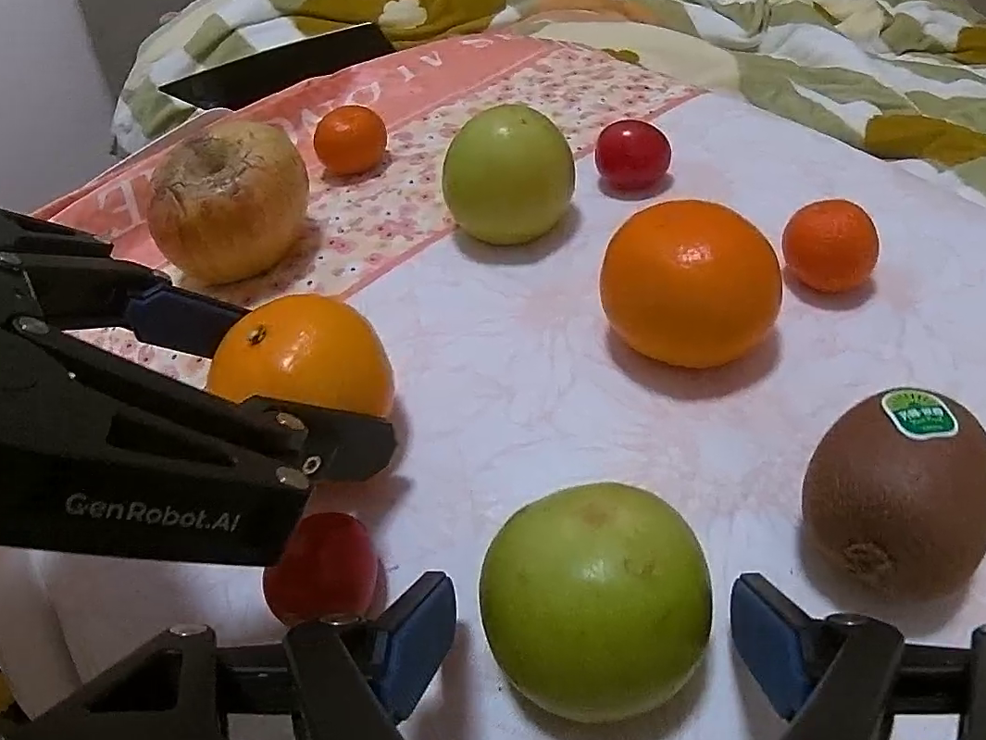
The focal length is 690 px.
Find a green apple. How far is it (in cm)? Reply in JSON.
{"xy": [596, 590], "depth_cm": 13.2}
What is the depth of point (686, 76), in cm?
72.9
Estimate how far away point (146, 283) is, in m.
0.171
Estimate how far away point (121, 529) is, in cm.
9.8
